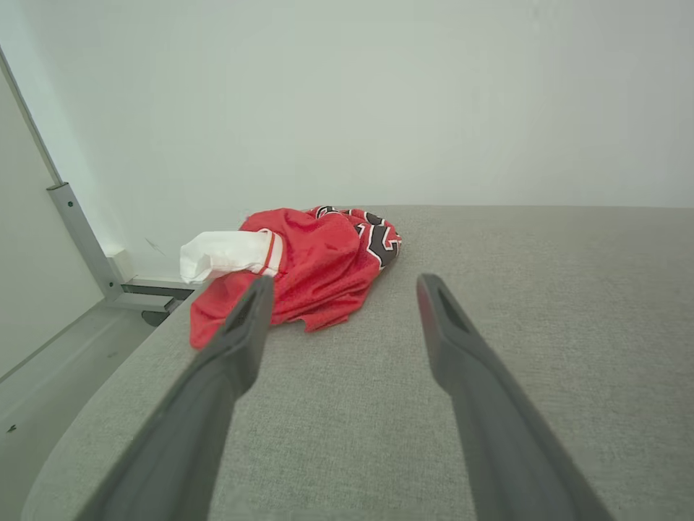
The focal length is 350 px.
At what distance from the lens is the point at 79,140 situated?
2.592 ft

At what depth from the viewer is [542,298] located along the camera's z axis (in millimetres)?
293

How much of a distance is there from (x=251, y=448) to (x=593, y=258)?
13.39 inches

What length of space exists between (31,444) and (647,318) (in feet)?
3.311

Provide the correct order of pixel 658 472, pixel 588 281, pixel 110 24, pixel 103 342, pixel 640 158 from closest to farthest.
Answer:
pixel 658 472 → pixel 588 281 → pixel 640 158 → pixel 110 24 → pixel 103 342

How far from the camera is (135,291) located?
92.3 centimetres

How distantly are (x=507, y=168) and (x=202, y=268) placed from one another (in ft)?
1.766

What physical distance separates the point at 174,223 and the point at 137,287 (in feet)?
0.758

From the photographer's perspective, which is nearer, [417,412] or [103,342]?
[417,412]

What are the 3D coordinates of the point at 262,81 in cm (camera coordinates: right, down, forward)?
(-15.5, -32.8, 64.9)

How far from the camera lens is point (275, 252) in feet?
1.133

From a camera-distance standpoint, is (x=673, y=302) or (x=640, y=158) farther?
(x=640, y=158)

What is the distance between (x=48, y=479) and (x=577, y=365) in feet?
1.242

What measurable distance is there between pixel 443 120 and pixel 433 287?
58.4cm

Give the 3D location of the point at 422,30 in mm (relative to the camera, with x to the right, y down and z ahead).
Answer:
(118, -362, 562)

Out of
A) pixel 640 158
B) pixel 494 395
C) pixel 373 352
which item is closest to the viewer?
pixel 494 395

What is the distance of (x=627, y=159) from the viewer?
57.6 cm

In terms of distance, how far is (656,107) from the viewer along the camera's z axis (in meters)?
0.535

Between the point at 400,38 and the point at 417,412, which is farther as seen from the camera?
the point at 400,38

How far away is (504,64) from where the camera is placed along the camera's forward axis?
0.557 meters

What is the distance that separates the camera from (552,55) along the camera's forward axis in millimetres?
537

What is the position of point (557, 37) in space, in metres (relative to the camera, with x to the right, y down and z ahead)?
(0.312, -0.333, 0.527)

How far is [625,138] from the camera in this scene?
1.848 ft
